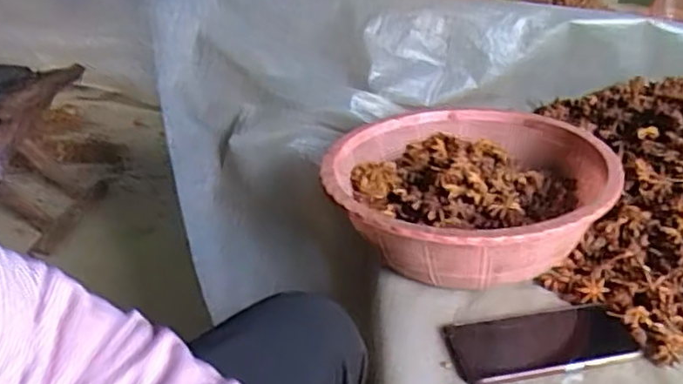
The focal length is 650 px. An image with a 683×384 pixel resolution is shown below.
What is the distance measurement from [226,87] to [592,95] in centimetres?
54.0

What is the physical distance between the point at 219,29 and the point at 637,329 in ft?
2.44

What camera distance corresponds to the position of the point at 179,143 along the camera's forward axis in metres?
0.98

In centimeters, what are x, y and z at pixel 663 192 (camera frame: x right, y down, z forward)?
(35.3, -0.2, 67.3)

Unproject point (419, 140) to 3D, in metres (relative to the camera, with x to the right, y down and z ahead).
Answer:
(0.101, -0.064, 0.824)

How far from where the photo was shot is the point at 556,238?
571 mm

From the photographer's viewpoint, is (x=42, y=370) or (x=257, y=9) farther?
(x=257, y=9)

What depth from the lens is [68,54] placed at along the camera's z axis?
2.28m

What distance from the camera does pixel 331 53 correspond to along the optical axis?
38.49 inches

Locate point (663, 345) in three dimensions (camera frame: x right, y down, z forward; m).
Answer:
(0.294, 0.139, 0.548)

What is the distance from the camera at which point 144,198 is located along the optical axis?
1820mm

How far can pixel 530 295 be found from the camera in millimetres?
642

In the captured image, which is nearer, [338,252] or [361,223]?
[361,223]

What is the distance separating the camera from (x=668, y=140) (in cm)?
70.8

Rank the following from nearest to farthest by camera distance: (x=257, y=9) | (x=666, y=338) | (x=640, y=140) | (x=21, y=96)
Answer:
(x=666, y=338), (x=640, y=140), (x=257, y=9), (x=21, y=96)

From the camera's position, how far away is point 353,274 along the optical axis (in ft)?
2.69

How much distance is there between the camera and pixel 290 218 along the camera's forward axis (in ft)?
2.90

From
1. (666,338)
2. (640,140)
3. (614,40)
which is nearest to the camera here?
(666,338)

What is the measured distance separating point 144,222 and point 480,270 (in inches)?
52.04

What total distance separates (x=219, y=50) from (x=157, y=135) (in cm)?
118.8

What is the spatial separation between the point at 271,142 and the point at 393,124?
18.4cm

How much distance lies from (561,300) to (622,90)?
44.9 centimetres
